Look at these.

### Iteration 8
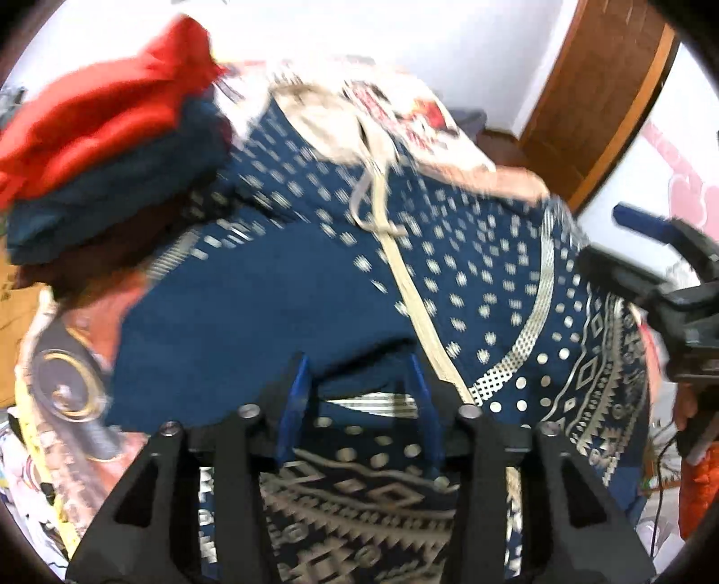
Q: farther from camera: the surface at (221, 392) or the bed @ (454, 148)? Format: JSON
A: {"value": "bed @ (454, 148)"}
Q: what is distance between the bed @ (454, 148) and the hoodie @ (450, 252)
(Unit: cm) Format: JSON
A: {"value_cm": 35.4}

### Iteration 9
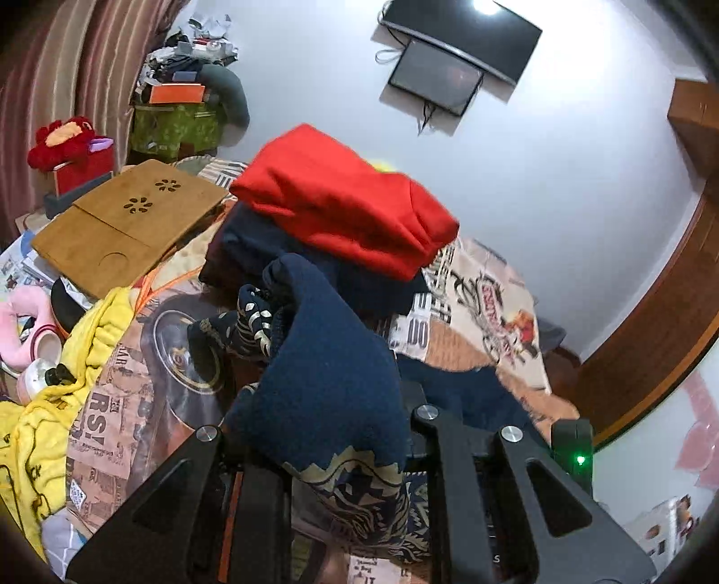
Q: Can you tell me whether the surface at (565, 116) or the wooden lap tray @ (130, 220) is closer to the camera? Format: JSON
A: {"value": "wooden lap tray @ (130, 220)"}
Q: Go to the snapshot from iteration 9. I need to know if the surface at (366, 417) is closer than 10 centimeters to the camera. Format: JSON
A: {"value": true}
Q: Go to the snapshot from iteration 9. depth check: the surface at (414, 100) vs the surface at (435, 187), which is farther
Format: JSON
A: {"value": "surface at (435, 187)"}
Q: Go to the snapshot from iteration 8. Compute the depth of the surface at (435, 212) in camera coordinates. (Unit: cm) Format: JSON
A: {"value_cm": 29.2}
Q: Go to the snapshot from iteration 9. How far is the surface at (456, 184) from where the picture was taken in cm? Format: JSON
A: {"value_cm": 134.2}
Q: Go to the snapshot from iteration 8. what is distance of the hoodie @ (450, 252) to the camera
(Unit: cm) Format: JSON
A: {"value_cm": 25.9}
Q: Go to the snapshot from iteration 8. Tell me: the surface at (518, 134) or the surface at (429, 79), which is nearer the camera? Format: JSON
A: {"value": "surface at (429, 79)"}
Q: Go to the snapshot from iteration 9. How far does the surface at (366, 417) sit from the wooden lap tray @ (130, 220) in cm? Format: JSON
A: {"value_cm": 68.3}
